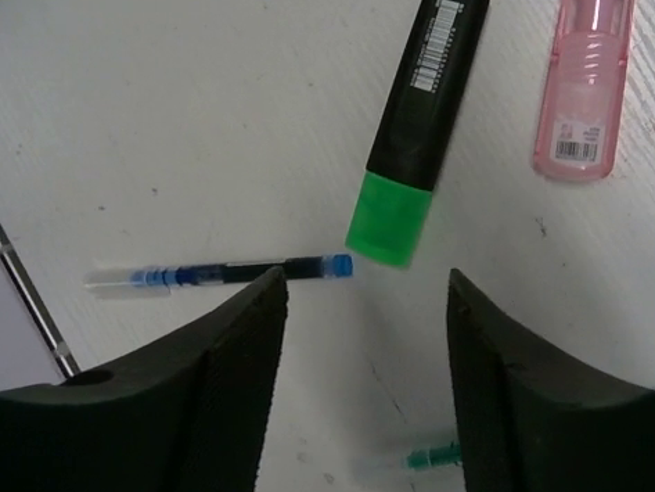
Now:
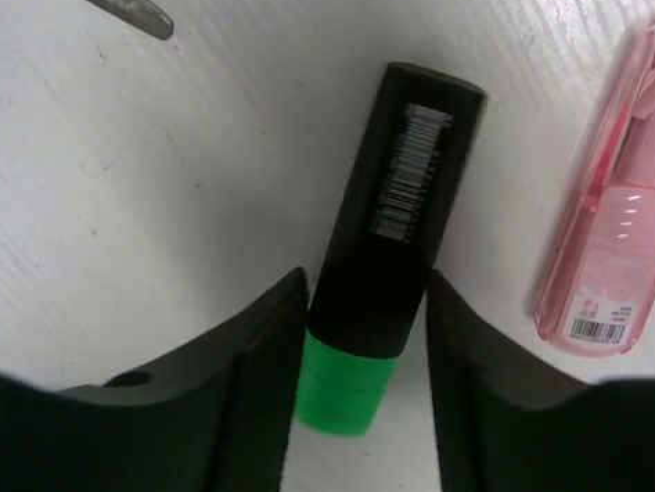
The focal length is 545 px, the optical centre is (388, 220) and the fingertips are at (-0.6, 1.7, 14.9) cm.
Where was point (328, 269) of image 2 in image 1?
[382, 122]
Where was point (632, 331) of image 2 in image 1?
[605, 154]
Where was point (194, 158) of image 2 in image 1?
[309, 67]
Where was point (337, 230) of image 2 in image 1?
[390, 95]
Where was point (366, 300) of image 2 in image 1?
[409, 136]
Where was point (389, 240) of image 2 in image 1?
[422, 91]
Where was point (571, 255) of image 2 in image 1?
[550, 99]
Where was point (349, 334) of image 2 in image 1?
[392, 162]
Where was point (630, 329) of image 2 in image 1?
[602, 150]
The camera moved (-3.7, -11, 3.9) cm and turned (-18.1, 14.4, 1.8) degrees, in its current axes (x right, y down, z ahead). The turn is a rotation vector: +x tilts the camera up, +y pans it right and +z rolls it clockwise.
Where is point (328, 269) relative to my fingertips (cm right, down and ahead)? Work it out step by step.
In image 1: (382, 122)
Lens distortion: small
Without the rotation = (382, 122) rotated by (18.1, -14.4, -1.8) degrees = (224, -80)
Parallax in y = -80 − 269 = -349 px
Pixels from centre = -80 − 220 = -300 px
Depth = (focal length × move down − pixels from centre × move ahead) ÷ parallax = (545 × (-11) − (-300) × 3.9) ÷ (-349) = (-5995 − (-1170)) ÷ (-349) = -4825 ÷ (-349) = 13.8 cm
Right of the camera = (x − centre x) × depth ÷ focal length = (328 − 388) × 13.8 ÷ 545 = -1.5 cm
Down from the camera = (y − centre y) × depth ÷ focal length = (269 − 220) × 13.8 ÷ 545 = 1.2 cm
From the fingertips = (right, down, depth) − fingertips = (-1.5, 1.2, 13.8) − (-0.6, 1.7, 14.9) = (-0.9, -0.5, -1.1) cm
Is that point where the fingertips would close? maybe
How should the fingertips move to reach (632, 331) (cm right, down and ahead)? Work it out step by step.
In image 1: (605, 154)
Lens distortion: small
Without the rotation = (605, 154) rotated by (18.1, -14.4, -1.8) degrees = (465, -29)
Parallax in y = -29 − 331 = -360 px
Pixels from centre = -29 − 220 = -249 px
Depth = (focal length × move down − pixels from centre × move ahead) ÷ parallax = (545 × (-11) − (-249) × 3.9) ÷ (-360) = (-5995 − (-971.1)) ÷ (-360) = -5023.9 ÷ (-360) = 14.0 cm
Right of the camera = (x − centre x) × depth ÷ focal length = (632 − 388) × 14.0 ÷ 545 = 6.3 cm
Down from the camera = (y − centre y) × depth ÷ focal length = (331 − 220) × 14.0 ÷ 545 = 2.9 cm
From the fingertips = (right, down, depth) − fingertips = (6.3, 2.9, 14.0) − (-0.6, 1.7, 14.9) = (6.9, 1.2, -0.9) cm
Is that point where the fingertips would close? no
